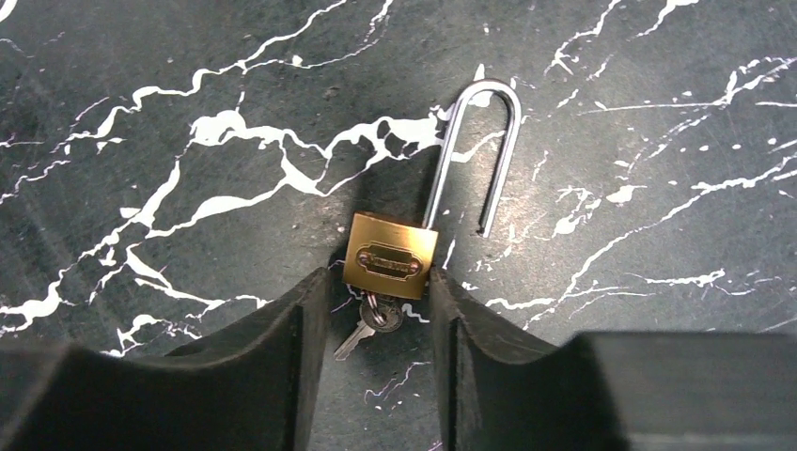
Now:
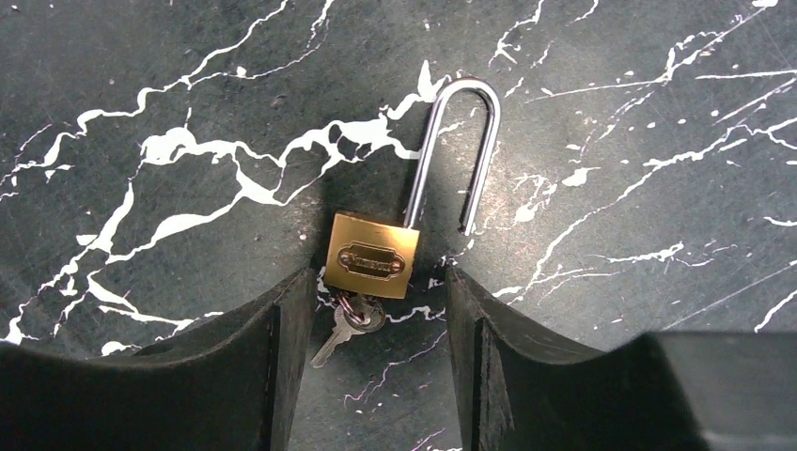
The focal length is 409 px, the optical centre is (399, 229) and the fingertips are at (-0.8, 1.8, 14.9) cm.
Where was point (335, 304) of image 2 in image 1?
[364, 299]
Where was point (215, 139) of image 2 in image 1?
[264, 125]
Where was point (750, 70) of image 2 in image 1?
out of view
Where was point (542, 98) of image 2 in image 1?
[595, 111]
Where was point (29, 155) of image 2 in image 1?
[84, 125]
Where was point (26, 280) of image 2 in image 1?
[69, 247]
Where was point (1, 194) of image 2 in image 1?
[53, 162]
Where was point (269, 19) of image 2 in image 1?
[330, 10]
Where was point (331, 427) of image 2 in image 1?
[349, 420]
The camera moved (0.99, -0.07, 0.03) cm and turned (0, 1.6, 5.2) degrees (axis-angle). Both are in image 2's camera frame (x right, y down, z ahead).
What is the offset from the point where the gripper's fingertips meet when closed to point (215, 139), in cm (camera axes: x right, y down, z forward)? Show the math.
Match in image 1: (264, 125)
Lens distortion: small
With the camera's turn undone = (264, 125) rotated by (0, -1.6, -5.2) degrees = (242, 137)
Shift in x = 242 - 215 = 27 px
Pixels from centre = 242 - 399 = -157 px
Depth = (focal length * move right - pixels from centre * move ahead) / shift = (409 * 0.99 - (-157) * 0.03) / 27 = (404.91 - (-4.71)) / 27 = 409.62 / 27 = 15.2 cm
Right of the camera = (x - centre x) * depth / focal length = (215 - 399) * 15.2 / 409 = -6.8 cm
Down from the camera = (y - centre y) * depth / focal length = (139 - 229) * 15.2 / 409 = -3.3 cm
Offset = (right, down, depth) - fingertips = (-6.8, -3.3, 15.2) - (-0.8, 1.8, 14.9) = (-6.0, -5.1, 0.3) cm
Between the fingers? no
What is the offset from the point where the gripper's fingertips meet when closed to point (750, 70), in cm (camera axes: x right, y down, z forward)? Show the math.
Match in image 1: out of view, so can't triangulate
Depth by eye: about 13.7 cm
Right of the camera: about 11.9 cm
Down from the camera: about -5.4 cm
Offset = (right, down, depth) - fingertips = (11.9, -5.4, 13.7) - (-0.8, 1.8, 14.9) = (12.7, -7.2, -1.2) cm
Between the fingers? no
